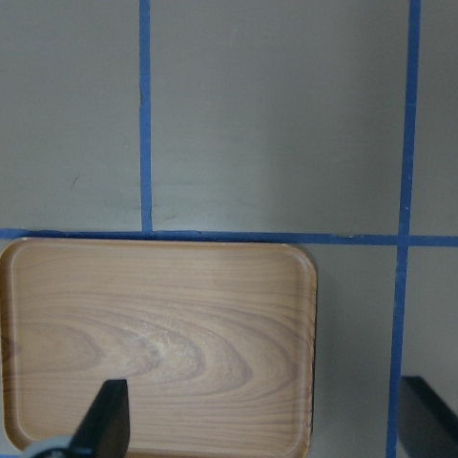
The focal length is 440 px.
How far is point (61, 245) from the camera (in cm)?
44.0
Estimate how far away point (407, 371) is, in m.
0.430
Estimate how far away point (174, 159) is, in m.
0.426
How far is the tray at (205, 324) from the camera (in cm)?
44.6
